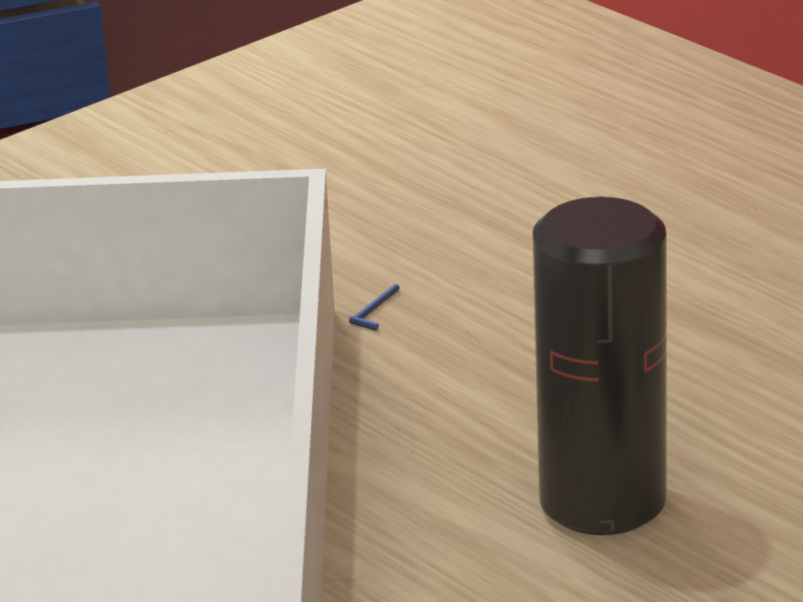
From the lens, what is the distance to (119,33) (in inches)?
129.60

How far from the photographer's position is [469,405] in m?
1.30

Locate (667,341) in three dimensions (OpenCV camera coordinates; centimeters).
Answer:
(12.2, 1.9, 133.8)

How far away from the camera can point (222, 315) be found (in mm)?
1370

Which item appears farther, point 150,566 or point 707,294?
point 707,294

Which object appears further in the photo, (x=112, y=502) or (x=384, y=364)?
(x=384, y=364)

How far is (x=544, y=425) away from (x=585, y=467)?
0.02 m

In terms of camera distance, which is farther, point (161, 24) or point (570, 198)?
point (161, 24)

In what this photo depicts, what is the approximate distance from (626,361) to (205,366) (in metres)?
0.25

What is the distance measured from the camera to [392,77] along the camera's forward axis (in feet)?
5.25

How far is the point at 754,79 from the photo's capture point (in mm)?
1579

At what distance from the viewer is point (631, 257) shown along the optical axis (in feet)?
3.73

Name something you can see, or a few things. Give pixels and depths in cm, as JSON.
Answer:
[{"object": "can", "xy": [600, 364], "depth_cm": 115.8}]

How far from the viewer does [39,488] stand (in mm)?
1247

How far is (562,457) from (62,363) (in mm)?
271

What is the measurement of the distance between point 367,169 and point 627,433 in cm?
36.7

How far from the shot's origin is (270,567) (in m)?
1.19

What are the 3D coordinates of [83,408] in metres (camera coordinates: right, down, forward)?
(-0.142, 0.048, 1.304)
